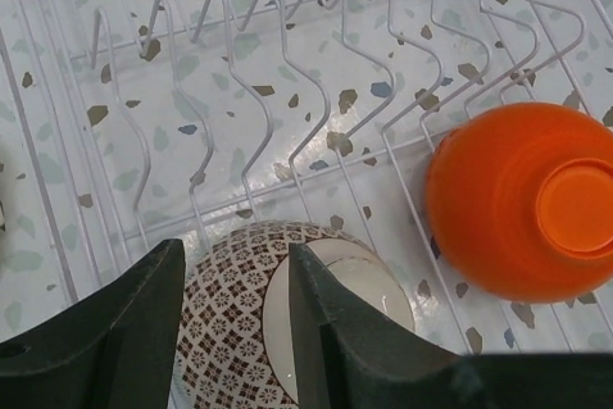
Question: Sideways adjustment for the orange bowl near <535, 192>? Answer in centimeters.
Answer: 13.5 cm right

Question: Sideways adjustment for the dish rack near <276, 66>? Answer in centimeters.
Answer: 1.8 cm right

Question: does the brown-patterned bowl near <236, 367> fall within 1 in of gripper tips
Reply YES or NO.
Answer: NO

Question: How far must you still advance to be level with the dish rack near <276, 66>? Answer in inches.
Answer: 7.5 in

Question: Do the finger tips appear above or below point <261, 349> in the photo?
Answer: above

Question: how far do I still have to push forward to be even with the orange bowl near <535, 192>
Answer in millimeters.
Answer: 65 mm

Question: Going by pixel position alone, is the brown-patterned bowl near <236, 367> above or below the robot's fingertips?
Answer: below

